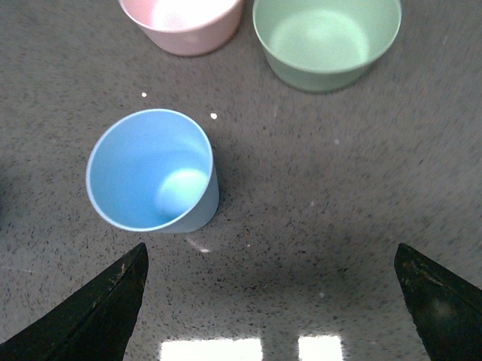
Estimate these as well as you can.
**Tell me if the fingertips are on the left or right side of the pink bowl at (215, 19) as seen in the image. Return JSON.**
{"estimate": "right"}

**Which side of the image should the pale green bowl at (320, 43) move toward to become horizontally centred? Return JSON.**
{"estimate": "left"}

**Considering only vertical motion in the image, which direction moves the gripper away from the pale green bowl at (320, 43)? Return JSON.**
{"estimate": "down"}

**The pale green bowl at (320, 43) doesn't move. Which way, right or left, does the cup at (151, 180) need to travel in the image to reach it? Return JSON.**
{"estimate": "right"}

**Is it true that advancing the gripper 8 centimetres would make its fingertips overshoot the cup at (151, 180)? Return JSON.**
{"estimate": false}

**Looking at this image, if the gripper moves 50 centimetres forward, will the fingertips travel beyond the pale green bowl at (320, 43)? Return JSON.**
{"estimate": true}

